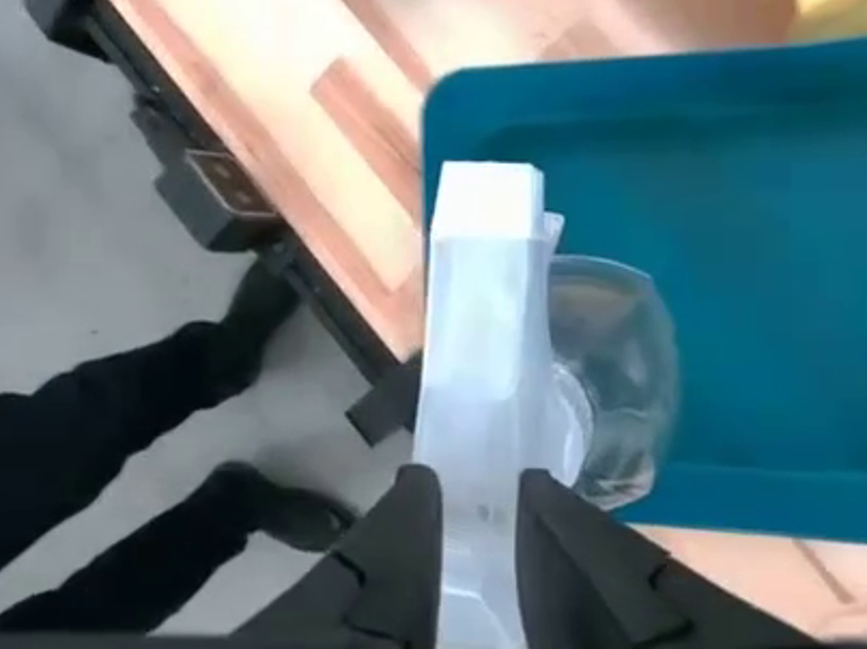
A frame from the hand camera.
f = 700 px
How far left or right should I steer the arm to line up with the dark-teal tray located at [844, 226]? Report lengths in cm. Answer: From here, 18.0 centimeters to the right.
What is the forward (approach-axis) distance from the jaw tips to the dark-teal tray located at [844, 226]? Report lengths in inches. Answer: I'd say 8.5 inches.
